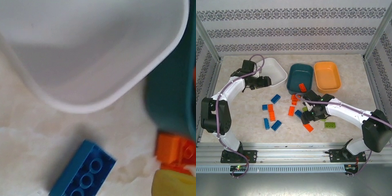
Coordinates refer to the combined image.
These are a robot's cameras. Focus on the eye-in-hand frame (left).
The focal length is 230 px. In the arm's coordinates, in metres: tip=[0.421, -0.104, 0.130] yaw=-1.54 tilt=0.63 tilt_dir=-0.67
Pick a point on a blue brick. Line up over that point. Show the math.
Blue brick: pixel (81, 184)
Where the gripper would land: (11, 137)
Error right in the image ≈ 0.060 m
Error up in the image ≈ -0.044 m
Image right, in the arm's axes = (cos(yaw), sin(yaw)) = (cos(-1.54), sin(-1.54)) = (0.031, -1.000)
Image up, in the arm's axes = (-sin(yaw), cos(yaw)) = (1.000, 0.031)
Move = error right · image right + error up · image up = 0.060 · (0.031, -1.000) + (-0.044) · (1.000, 0.031) = (-0.042, -0.061) m
New position = tip + move = (0.421, -0.104) + (-0.042, -0.061) = (0.379, -0.165) m
Distance to move = √((-0.042)² + (-0.061)²) = 0.074 m
Lined up already (within 0.02 m)? 0.074 ≥ 0.02, so no
